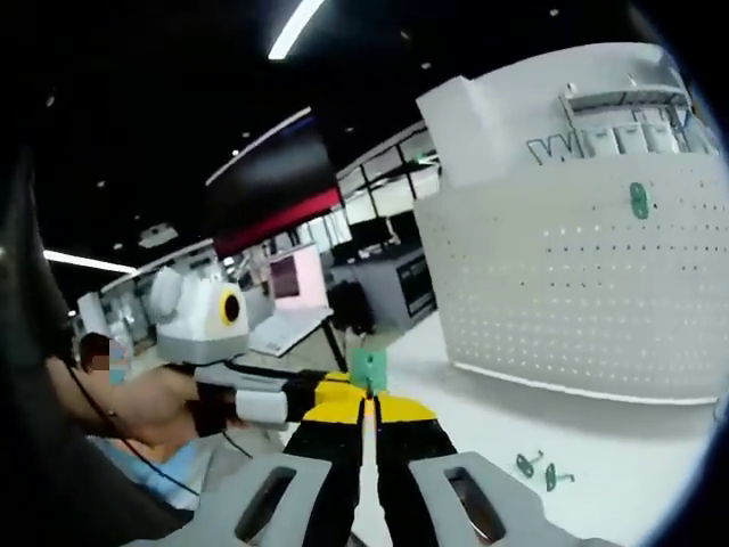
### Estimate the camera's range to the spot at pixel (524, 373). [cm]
About 36.4 cm

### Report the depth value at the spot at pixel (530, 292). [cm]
About 31.7 cm

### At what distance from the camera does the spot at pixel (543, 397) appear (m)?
About 0.310 m

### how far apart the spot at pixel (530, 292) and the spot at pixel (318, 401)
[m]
About 0.341 m

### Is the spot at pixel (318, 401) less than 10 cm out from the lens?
No

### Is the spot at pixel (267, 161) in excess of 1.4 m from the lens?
No

